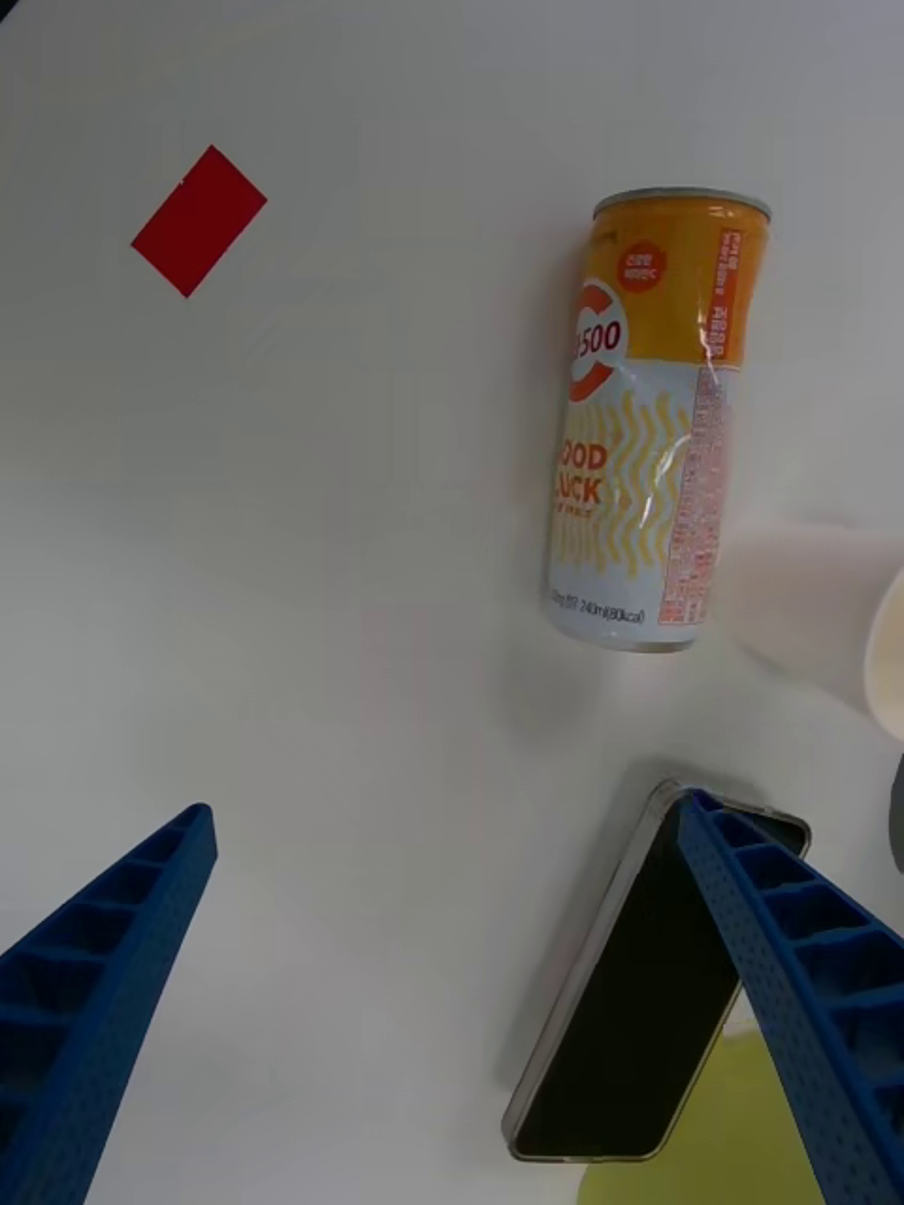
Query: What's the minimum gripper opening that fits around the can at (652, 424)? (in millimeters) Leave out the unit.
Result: 50
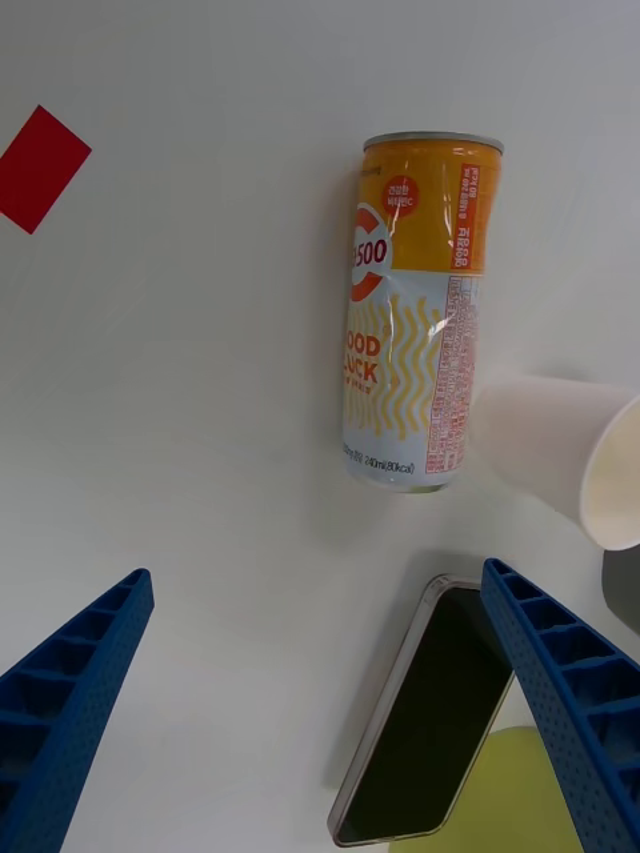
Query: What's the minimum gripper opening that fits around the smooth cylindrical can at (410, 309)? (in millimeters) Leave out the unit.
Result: 49
